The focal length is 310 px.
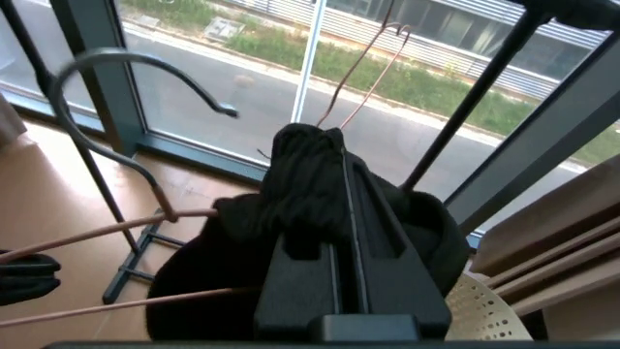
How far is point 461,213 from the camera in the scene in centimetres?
121.2

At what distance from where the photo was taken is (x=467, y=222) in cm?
119.7

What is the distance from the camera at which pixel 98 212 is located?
1184 millimetres

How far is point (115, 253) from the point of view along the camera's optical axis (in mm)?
1142

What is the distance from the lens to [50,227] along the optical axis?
1.139 m

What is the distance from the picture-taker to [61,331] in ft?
3.257

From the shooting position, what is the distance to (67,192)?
3.953ft

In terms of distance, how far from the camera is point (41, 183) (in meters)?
1.196

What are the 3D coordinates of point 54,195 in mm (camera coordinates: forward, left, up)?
(1193, 980, -78)

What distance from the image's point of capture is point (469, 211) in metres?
1.183
